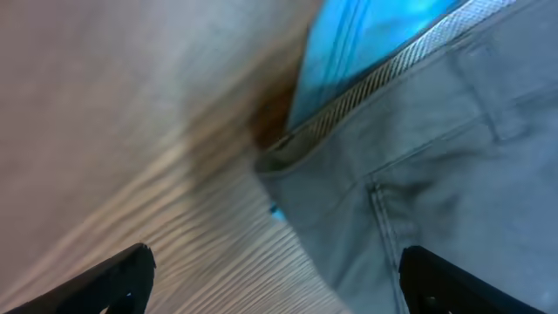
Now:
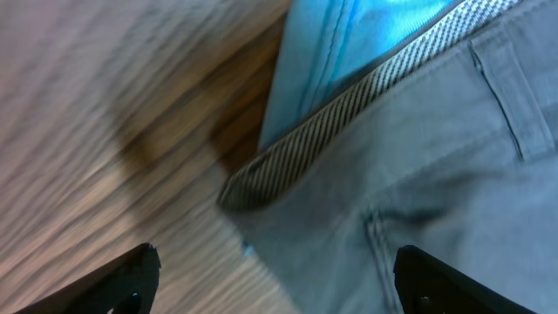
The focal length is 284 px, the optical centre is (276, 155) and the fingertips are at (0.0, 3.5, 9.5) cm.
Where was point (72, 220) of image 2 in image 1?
[143, 183]
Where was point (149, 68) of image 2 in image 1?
[210, 70]
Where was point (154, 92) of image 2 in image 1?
[212, 87]
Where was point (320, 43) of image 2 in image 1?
[334, 49]
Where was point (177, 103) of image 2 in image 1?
[227, 95]
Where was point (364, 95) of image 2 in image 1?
[369, 88]
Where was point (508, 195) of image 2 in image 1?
[491, 171]
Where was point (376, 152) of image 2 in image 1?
[375, 134]
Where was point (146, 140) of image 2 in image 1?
[203, 122]
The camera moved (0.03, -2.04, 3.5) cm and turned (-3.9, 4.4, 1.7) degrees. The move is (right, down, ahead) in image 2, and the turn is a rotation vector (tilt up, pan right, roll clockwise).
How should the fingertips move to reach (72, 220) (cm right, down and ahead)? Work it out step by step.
In image 1: (143, 183)
Lens distortion: small
Corrected for the turn = (143, 183) rotated by (3.9, -4.4, -1.7) degrees = (117, 169)
Parallax in y = 169 − 220 = -51 px
Pixels from centre = 169 − 155 = 14 px
Depth = (focal length × move down − pixels from centre × move ahead) / parallax = (284 × (-2.04) − 14 × 3.5) / (-51) = (-579.36 − 49) / (-51) = -628.36 / (-51) = 12.3 cm
Right of the camera ≈ -9.0 cm
Down from the camera ≈ 2.8 cm
Offset = (right, down, depth) − fingertips = (-9.0, 2.8, 12.3) − (0.0, 3.5, 9.5) = (-9.0, -0.7, 2.8) cm
Is that point where the fingertips would close? no
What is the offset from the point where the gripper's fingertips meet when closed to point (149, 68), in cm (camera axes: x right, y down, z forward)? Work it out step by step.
In image 1: (210, 70)
Lens distortion: small
Corrected for the turn = (210, 70) rotated by (3.9, -4.4, -1.7) degrees = (182, 49)
Parallax in x = 182 − 149 = 33 px
Pixels from centre = 182 − 276 = -94 px
Depth = (focal length × move right − pixels from centre × move ahead) / parallax = (284 × 0.03 − (-94) × 3.5) / 33 = (8.52 − (-329)) / 33 = 337.52 / 33 = 10.2 cm
Right of the camera = (x − centre x) × depth / focal length = (149 − 276) × 10.2 / 284 = -4.6 cm
Down from the camera = (y − centre y) × depth / focal length = (68 − 155) × 10.2 / 284 = -3.1 cm
Offset = (right, down, depth) − fingertips = (-4.6, -3.1, 10.2) − (0.0, 3.5, 9.5) = (-4.6, -6.6, 0.7) cm
Is that point where the fingertips would close? no
